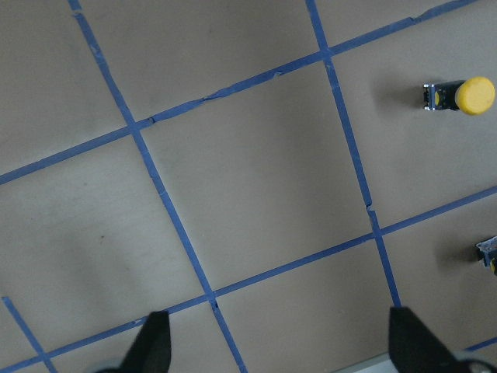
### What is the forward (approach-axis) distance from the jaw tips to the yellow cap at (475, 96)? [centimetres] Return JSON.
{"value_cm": 21.2}

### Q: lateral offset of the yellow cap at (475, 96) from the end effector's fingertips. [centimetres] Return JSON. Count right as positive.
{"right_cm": 21.5}

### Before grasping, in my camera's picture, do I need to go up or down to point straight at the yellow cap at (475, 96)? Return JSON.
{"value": "up"}

